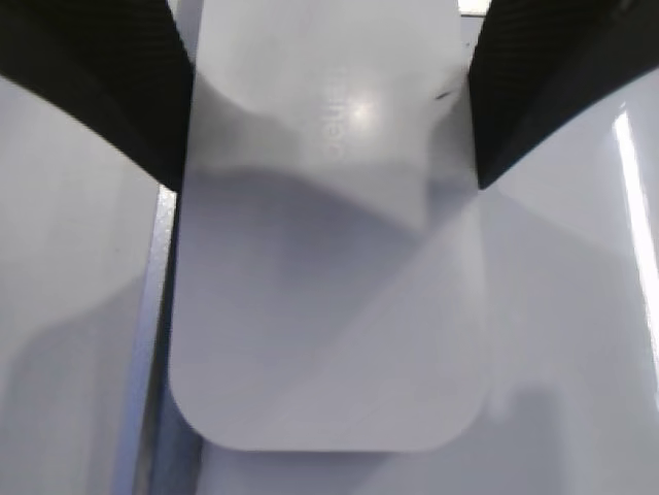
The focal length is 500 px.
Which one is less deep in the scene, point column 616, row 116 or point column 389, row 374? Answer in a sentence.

Between point column 389, row 374 and point column 616, row 116, the nearer to the camera turns out to be point column 389, row 374.

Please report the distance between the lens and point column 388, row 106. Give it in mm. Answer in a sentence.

The picture puts point column 388, row 106 at a depth of 109 mm.

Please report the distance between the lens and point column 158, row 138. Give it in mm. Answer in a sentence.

As far as I can tell, point column 158, row 138 is 95 mm from the camera.

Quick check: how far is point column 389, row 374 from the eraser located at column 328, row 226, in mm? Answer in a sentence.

The distance from point column 389, row 374 to the eraser located at column 328, row 226 is 31 mm.

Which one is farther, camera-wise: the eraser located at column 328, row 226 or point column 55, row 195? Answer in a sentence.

Of the eraser located at column 328, row 226 and point column 55, row 195, the more remote from the camera is point column 55, row 195.

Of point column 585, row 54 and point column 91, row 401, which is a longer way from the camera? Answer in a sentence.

Between point column 585, row 54 and point column 91, row 401, the object deeper in the scene is point column 91, row 401.

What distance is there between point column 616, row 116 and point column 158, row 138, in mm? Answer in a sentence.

The actual distance between point column 616, row 116 and point column 158, row 138 is close to 145 mm.

